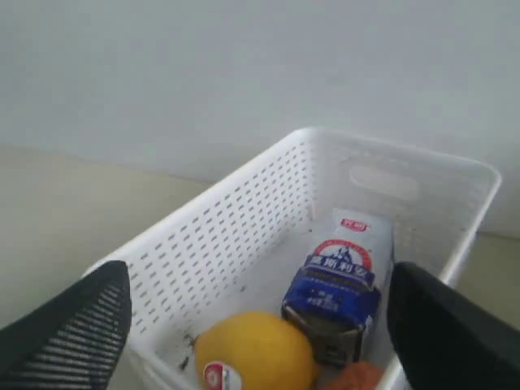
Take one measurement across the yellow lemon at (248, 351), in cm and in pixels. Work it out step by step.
Physical size: about 6.2 cm
Opposite edges: (194, 351), (311, 351)
Size in pixels = 311 - 194 = 117 px
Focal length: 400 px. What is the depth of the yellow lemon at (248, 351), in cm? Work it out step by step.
Depth = focal length * physical size / size in pixels = 400 * 6.2 / 117 = 21.2 cm
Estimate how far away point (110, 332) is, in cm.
10.5
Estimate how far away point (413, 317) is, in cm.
10.3
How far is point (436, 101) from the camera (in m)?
0.29
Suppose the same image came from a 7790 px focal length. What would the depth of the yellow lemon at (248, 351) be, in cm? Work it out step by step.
Depth = focal length * physical size / size in pixels = 7790 * 6.2 / 117 = 412.8 cm
